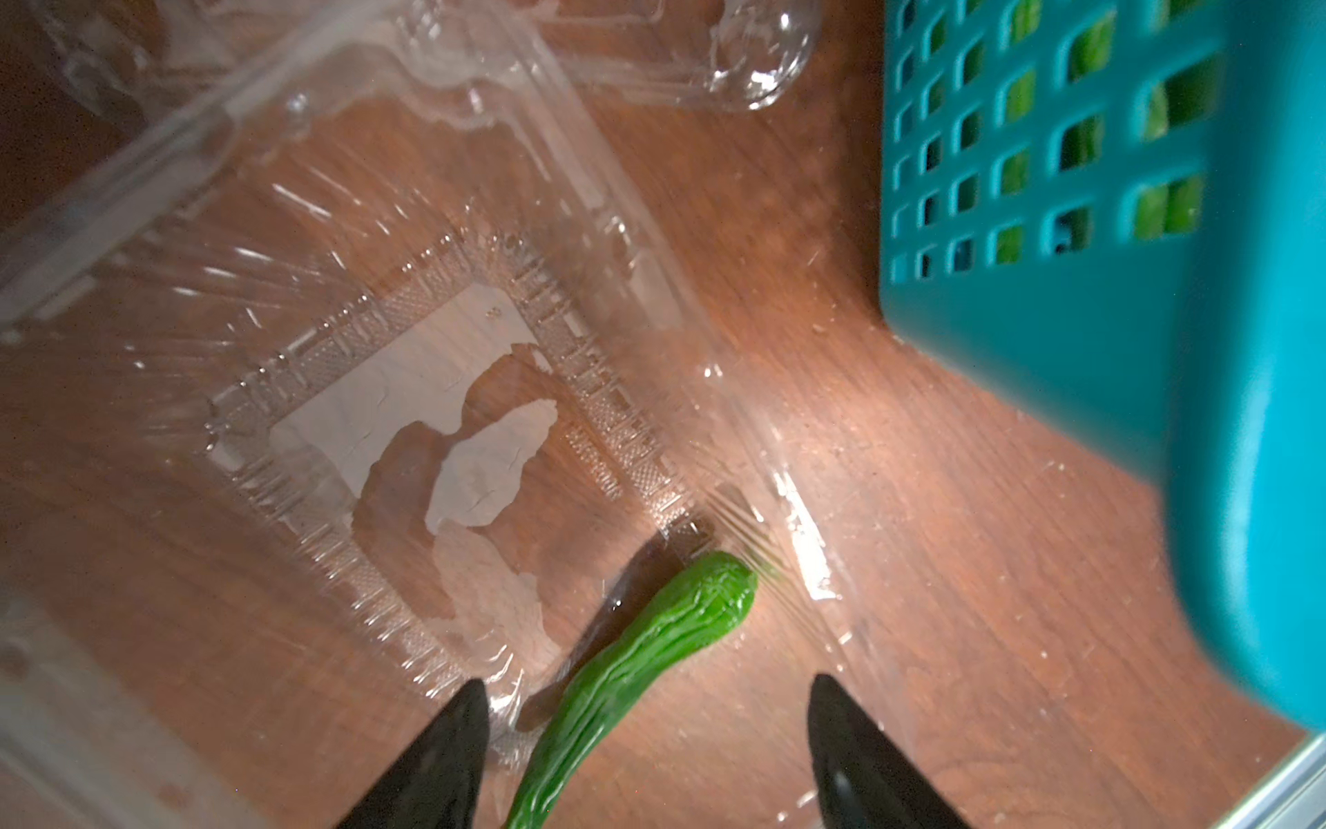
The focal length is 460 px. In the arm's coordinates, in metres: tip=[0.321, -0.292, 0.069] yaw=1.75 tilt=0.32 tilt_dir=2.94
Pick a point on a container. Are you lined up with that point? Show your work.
Container: at (384, 430)
Where the gripper would land: (636, 560)
Offset right in the image ≈ -0.070 m
Offset up in the image ≈ 0.041 m
Image right, in the arm's axes = (cos(yaw), sin(yaw)) = (cos(1.75), sin(1.75)) = (-0.178, 0.984)
Image up, in the arm's axes = (-sin(yaw), cos(yaw)) = (-0.984, -0.178)
Move = offset right × image right + offset up × image up = -0.070 × (-0.178, 0.984) + 0.041 × (-0.984, -0.178) = (-0.028, -0.076) m
Goal = tip + move = (0.321, -0.292) + (-0.028, -0.076) = (0.293, -0.368) m
Distance to move = √((-0.028)² + (-0.076)²) = 0.081 m
Lined up (within 0.02 m)? 0.081 ≥ 0.02, so no
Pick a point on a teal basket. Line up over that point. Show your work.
Teal basket: at (1102, 251)
Where the gripper would land: (636, 560)
Offset right in the image ≈ 0.059 m
Offset up in the image ≈ 0.076 m
Image right, in the arm's axes = (cos(yaw), sin(yaw)) = (cos(1.75), sin(1.75)) = (-0.178, 0.984)
Image up, in the arm's axes = (-sin(yaw), cos(yaw)) = (-0.984, -0.178)
Move = offset right × image right + offset up × image up = 0.059 × (-0.178, 0.984) + 0.076 × (-0.984, -0.178) = (-0.085, 0.045) m
Goal = tip + move = (0.321, -0.292) + (-0.085, 0.045) = (0.236, -0.247) m
Distance to move = √((-0.085)² + 0.045²) = 0.096 m
Lined up already (within 0.02 m)? 0.096 ≥ 0.02, so no
